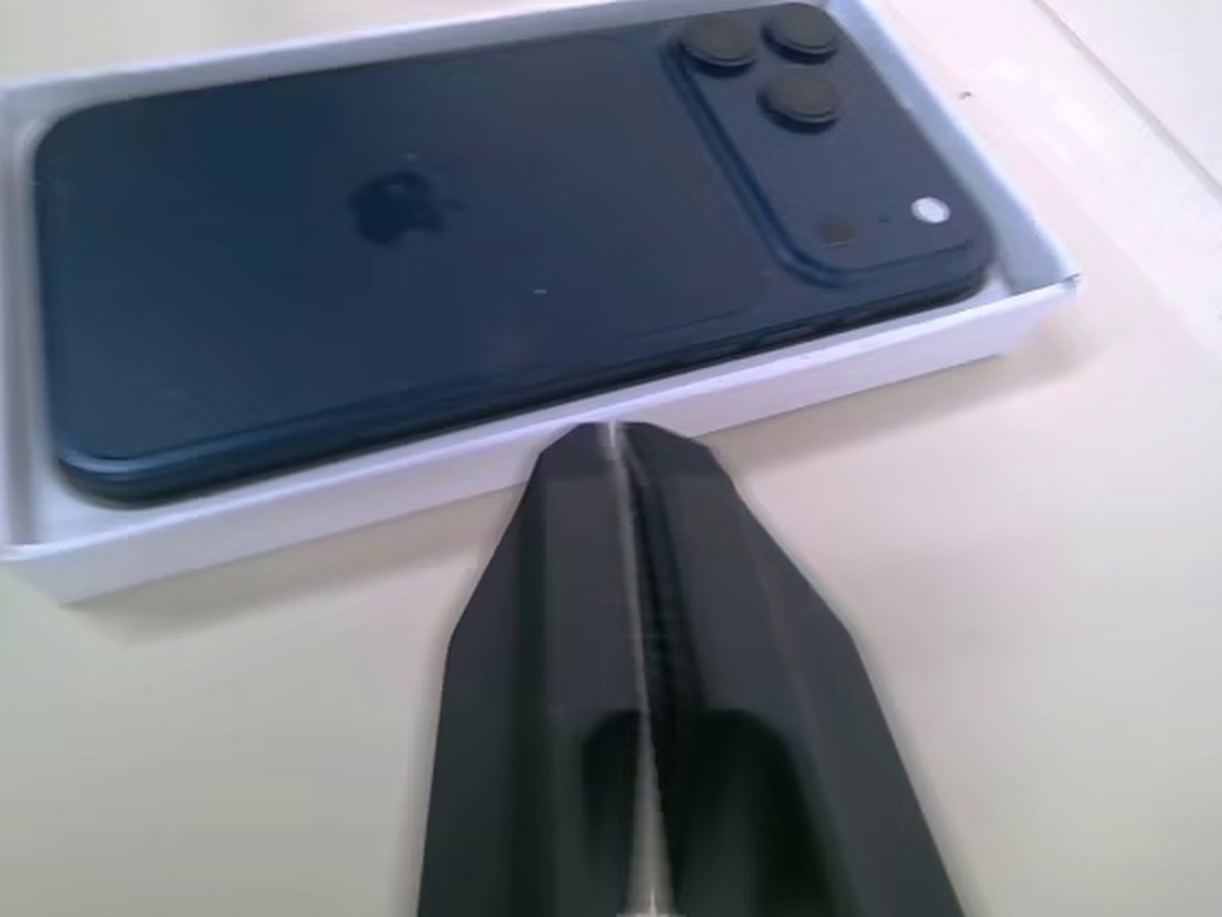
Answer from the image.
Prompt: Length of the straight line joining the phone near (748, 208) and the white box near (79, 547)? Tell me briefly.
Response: Around 11.8 cm, point to point.

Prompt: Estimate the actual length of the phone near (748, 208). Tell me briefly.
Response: It measures roughly 15.8 cm.

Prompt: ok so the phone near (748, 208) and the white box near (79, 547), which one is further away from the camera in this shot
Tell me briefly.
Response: The farther one is the phone.

